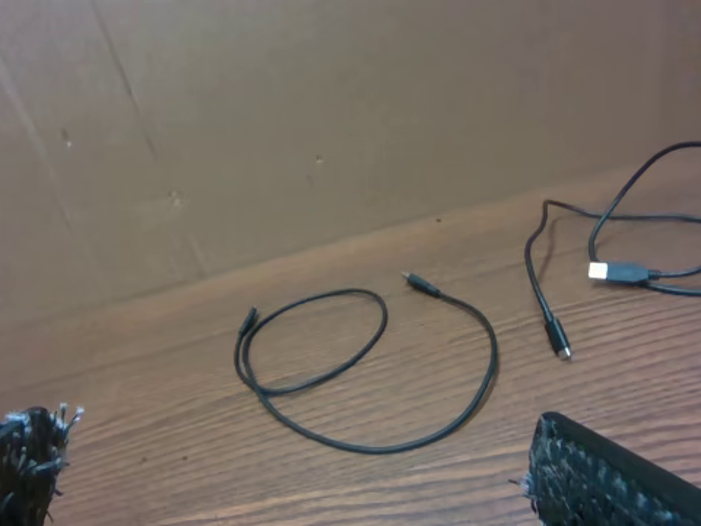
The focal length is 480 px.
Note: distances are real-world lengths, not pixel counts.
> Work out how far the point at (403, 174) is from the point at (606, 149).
As the crow flies, the point at (403, 174) to the point at (606, 149) is 9.9 inches.
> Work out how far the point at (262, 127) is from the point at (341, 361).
As the crow flies, the point at (262, 127) to the point at (341, 361) is 12.3 inches.
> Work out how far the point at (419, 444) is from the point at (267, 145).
As the crow flies, the point at (419, 444) to the point at (267, 145) is 15.8 inches.
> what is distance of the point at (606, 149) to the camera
The point at (606, 149) lies at roughly 24.3 inches from the camera.
